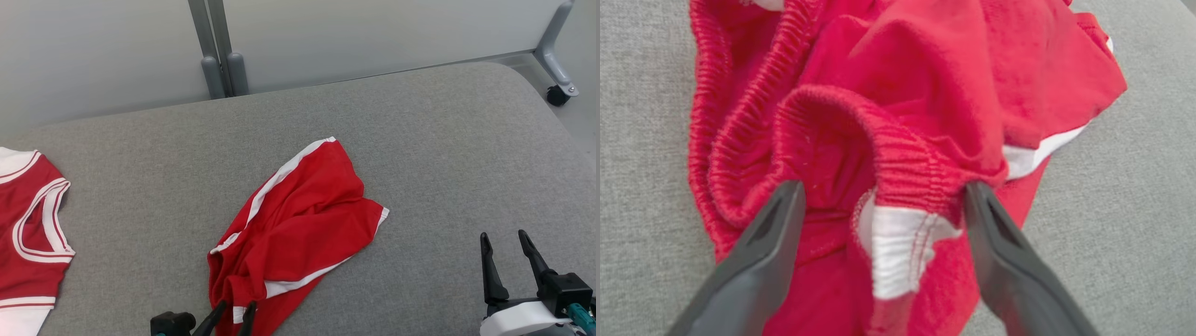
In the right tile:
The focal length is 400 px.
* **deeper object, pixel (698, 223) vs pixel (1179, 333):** pixel (1179, 333)
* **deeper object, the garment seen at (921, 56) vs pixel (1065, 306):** the garment seen at (921, 56)
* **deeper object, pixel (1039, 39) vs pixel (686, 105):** pixel (1039, 39)
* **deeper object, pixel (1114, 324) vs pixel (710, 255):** pixel (1114, 324)
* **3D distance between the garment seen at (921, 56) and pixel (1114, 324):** 0.160 m
